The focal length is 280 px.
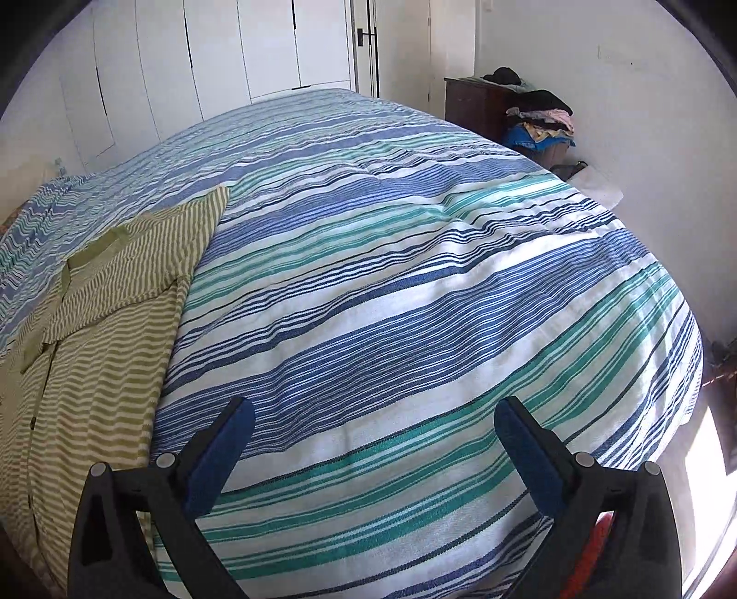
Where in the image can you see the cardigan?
[92, 331]

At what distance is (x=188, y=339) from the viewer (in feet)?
0.563

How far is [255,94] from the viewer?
1.473 meters

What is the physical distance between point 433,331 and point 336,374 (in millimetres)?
60

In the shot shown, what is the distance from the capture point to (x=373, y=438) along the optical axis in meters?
0.123

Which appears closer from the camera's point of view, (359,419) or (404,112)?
(359,419)

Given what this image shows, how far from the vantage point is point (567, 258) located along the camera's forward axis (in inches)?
7.85

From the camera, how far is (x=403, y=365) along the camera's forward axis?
0.148 m

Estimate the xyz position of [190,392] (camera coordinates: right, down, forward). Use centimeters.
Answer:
(-11.2, 4.6, 14.4)

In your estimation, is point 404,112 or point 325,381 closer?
point 325,381

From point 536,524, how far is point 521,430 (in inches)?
2.23

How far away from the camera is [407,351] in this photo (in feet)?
0.505

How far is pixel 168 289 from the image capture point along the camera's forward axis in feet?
0.680

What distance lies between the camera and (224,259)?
0.753 ft

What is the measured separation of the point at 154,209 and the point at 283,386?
0.418 meters

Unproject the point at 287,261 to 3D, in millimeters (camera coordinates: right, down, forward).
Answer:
(-68, -45, 218)

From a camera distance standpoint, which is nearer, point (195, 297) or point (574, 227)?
point (195, 297)

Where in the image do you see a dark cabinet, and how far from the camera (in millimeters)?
(479, 103), 1172 millimeters

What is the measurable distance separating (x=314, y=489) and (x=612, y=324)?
0.697 feet
